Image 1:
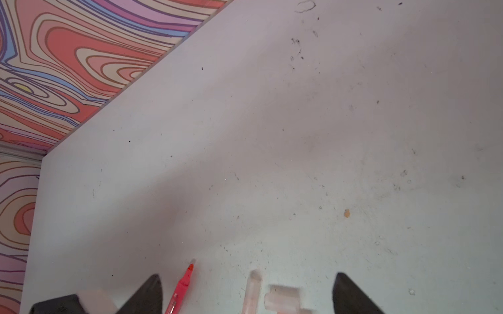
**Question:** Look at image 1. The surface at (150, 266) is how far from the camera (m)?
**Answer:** ~0.348 m

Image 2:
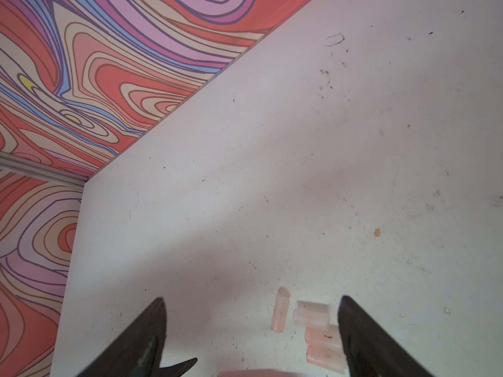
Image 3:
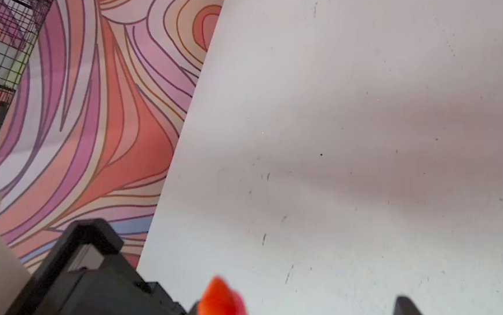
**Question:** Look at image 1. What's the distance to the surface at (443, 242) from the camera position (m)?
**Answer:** ~0.194 m

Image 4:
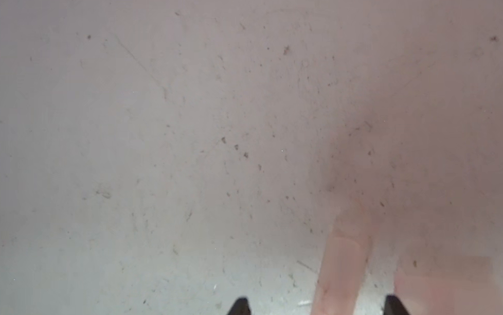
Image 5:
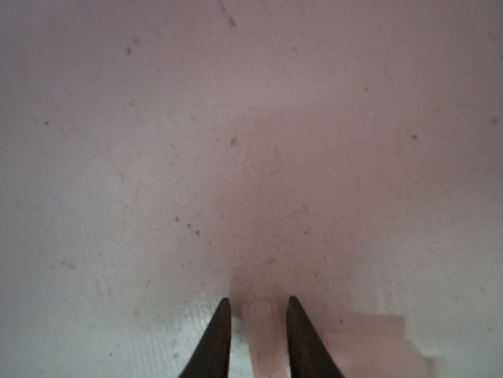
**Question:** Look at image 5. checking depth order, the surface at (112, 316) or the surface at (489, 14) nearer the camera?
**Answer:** The surface at (489, 14)

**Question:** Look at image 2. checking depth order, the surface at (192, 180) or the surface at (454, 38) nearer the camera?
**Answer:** The surface at (454, 38)

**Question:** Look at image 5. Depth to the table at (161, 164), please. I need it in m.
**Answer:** ~0.099 m

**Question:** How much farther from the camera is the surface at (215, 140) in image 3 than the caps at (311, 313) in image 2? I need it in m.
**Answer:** 0.363 m

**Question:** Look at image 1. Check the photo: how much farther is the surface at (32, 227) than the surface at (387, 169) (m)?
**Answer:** ~0.370 m

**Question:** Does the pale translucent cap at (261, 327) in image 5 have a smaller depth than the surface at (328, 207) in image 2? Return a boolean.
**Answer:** True

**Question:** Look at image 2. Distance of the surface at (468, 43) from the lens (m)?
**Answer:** ~0.228 m

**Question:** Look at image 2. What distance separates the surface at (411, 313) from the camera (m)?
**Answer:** ~0.195 m

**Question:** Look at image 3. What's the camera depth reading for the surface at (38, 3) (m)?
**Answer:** ~0.577 m

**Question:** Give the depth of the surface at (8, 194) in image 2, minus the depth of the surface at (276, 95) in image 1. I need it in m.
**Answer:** 0.291 m

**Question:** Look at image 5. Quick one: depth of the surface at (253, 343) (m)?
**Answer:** ~0.099 m

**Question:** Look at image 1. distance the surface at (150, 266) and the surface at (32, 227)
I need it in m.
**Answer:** ~0.514 m

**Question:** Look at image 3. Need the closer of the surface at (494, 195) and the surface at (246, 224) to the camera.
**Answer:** The surface at (494, 195)

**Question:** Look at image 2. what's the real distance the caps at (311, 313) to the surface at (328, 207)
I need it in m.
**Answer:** ~0.113 m

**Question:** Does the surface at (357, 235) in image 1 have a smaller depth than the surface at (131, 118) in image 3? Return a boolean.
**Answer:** True

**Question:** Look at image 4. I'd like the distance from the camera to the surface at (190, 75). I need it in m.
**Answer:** ~0.151 m

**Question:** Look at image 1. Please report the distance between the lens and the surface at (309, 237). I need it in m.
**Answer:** ~0.246 m

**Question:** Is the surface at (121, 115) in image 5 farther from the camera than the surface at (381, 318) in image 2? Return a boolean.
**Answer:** False

